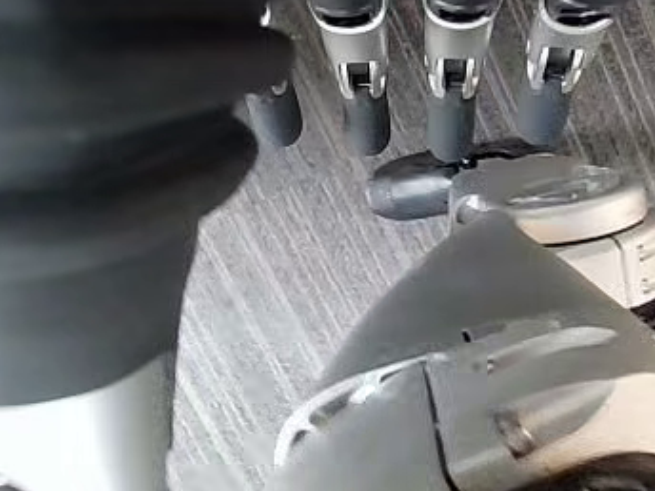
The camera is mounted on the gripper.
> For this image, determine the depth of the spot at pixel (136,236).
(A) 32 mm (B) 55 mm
B
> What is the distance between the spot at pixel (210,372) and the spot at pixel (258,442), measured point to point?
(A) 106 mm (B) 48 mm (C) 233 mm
A
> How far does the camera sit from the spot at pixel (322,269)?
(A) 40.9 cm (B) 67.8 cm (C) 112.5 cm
B
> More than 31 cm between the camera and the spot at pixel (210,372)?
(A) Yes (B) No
A
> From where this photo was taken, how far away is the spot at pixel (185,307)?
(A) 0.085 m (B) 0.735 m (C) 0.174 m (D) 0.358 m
B
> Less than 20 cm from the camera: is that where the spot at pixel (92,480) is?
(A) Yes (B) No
A
